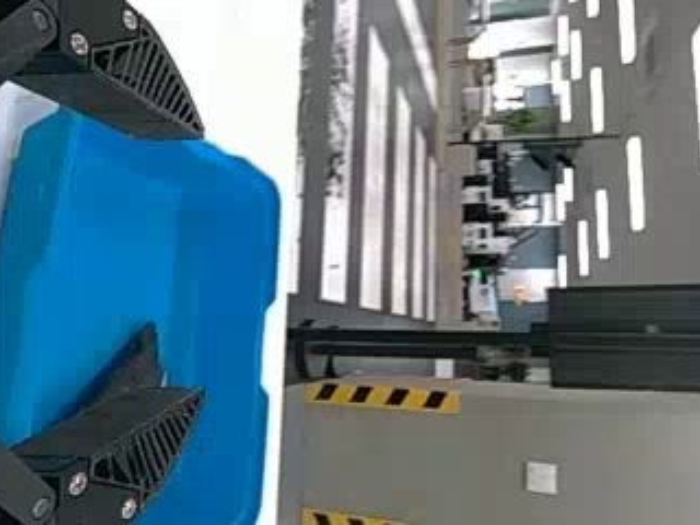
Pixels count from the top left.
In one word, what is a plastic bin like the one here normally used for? Storage
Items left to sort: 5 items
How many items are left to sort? There are 5 items left to sort.
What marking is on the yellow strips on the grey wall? The yellow strips have black slanted hazard stripes.
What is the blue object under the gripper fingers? It is a blue plastic bin.
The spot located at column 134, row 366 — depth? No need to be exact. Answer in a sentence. That's 36 centimeters.
